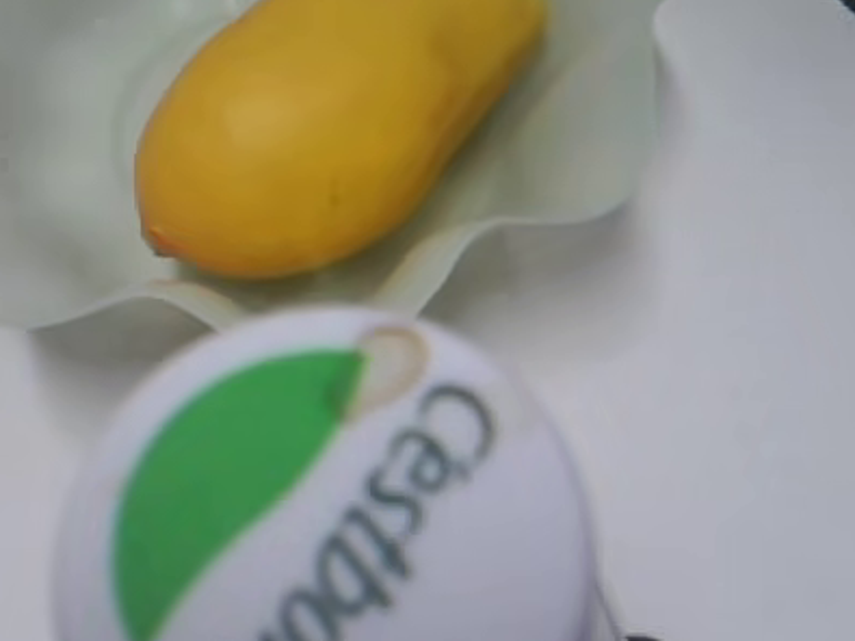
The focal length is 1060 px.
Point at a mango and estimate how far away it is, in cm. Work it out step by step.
Pixel: (340, 96)
Opposite edges: (258, 4), (417, 207)
Size in pixels = √((417 - 258)² + (207 - 4)²) = 258 px
Real size ≈ 6.1 cm
Depth = focal length · real size / size in pixels = 1060 · 6.1 / 258 = 25.1 cm
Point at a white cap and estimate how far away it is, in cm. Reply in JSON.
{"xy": [327, 572], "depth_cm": 6.4}
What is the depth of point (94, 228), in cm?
28.7
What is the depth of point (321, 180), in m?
0.240
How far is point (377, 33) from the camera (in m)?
0.246
